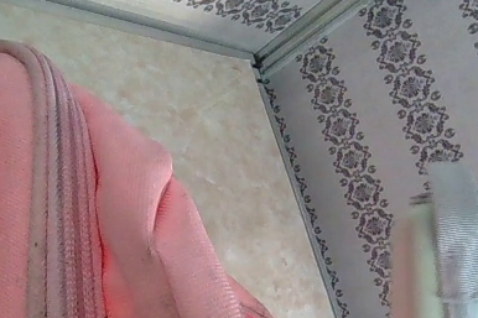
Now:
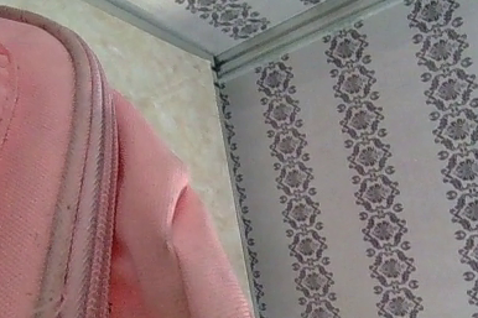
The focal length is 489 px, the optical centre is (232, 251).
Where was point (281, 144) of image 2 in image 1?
[333, 127]
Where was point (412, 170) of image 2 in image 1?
[474, 128]
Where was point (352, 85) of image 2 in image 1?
[396, 54]
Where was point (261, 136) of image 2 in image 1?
[313, 123]
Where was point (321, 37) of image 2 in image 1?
[357, 12]
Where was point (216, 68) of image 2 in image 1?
[257, 65]
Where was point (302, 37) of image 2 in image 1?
[338, 16]
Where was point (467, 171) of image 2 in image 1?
out of view
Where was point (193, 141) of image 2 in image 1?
[243, 141]
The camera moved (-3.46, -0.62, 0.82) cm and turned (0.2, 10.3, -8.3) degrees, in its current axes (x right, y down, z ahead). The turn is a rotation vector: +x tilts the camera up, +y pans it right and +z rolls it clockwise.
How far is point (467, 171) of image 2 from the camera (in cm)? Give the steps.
In image 1: out of view, so can't triangulate
Depth ≈ 69.0 cm
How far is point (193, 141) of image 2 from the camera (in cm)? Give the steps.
In image 1: (243, 141)
Lens distortion: small
With the camera's turn undone = (243, 141) rotated by (-0.2, -10.3, 8.3) degrees = (171, 138)
Parallax in x = 171 − 193 = -22 px
Pixels from centre = 171 − 232 = -61 px
Depth = (focal length × move right − pixels from centre × move ahead) ÷ parallax = (489 × (-3.46) − (-61) × 0.82) ÷ (-22) = (-1691.94 − (-50.02)) ÷ (-22) = -1641.92 ÷ (-22) = 74.6 cm
